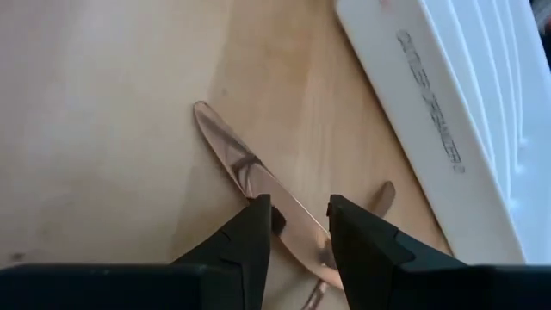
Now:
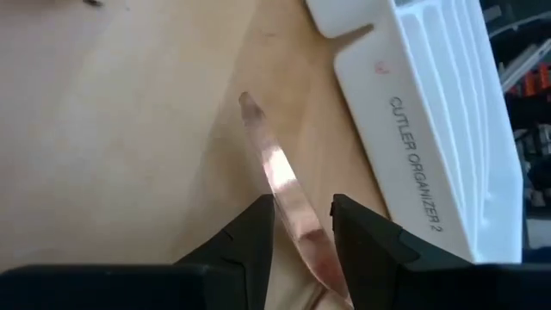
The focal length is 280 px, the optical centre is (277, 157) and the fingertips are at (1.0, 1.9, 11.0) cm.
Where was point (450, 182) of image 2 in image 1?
[472, 122]
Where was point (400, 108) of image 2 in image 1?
[410, 43]
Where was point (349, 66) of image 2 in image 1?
[351, 3]
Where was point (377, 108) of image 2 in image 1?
[386, 47]
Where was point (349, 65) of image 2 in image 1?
[350, 2]
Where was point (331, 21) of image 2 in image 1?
out of view
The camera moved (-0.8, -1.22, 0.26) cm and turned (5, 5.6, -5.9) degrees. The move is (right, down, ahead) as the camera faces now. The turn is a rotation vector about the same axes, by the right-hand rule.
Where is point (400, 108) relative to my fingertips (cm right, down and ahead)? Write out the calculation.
In image 1: (410, 43)
Lens distortion: small
With the camera's turn undone = (410, 43) rotated by (-5, -5.6, 5.9) degrees = (384, 86)
Disparity in y = 86 - 108 = -22 px
Pixels from centre = 86 - 157 = -71 px
Depth = (focal length × move down - pixels from centre × move ahead) / disparity = (280 × (-1.22) - (-71) × 0.26) / (-22) = (-341.6 - (-18.46)) / (-22) = -323.14 / (-22) = 14.7 cm
Right of the camera = (x - centre x) × depth / focal length = (400 - 277) × 14.7 / 280 = 6.5 cm
Down from the camera = (y - centre y) × depth / focal length = (108 - 157) × 14.7 / 280 = -2.6 cm
Offset = (right, down, depth) - fingertips = (6.5, -2.6, 14.7) - (1.0, 1.9, 11.0) = (5.5, -4.5, 3.7) cm
Is that point where the fingertips would close? no
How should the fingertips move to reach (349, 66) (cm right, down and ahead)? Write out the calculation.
In image 1: (351, 3)
Lens distortion: small, but the parallax is too slight for a reliable depth
Estimated depth ≈ 16.1 cm
Right of the camera = (x - centre x) × depth / focal length = (349 - 277) × 16.1 / 280 = 4.1 cm
Down from the camera = (y - centre y) × depth / focal length = (66 - 157) × 16.1 / 280 = -5.2 cm
Offset = (right, down, depth) - fingertips = (4.1, -5.2, 16.1) - (1.0, 1.9, 11.0) = (3.1, -7.1, 5.1) cm
Is that point where the fingertips would close? no
